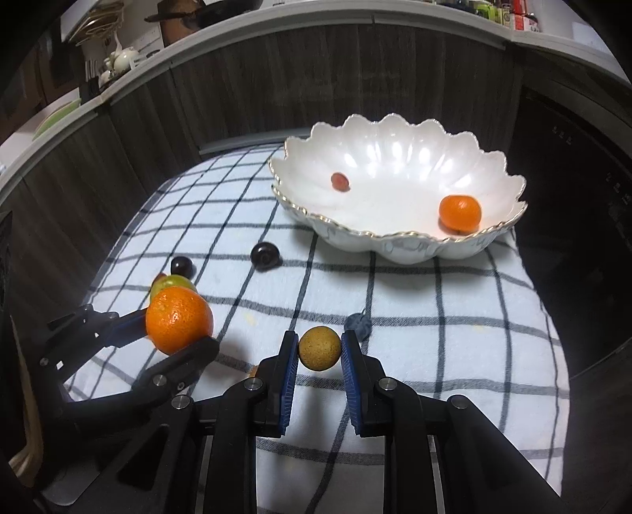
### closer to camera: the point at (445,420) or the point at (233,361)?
the point at (445,420)

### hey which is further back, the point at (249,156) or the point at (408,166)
It would be the point at (249,156).

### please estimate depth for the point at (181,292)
It's about 12.7 cm away.

